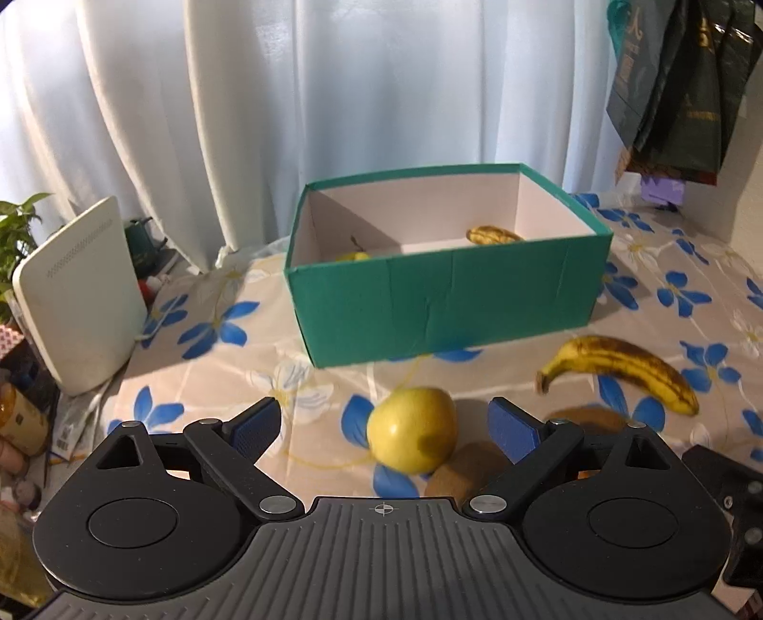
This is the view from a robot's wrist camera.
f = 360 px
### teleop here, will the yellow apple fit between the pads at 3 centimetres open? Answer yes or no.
No

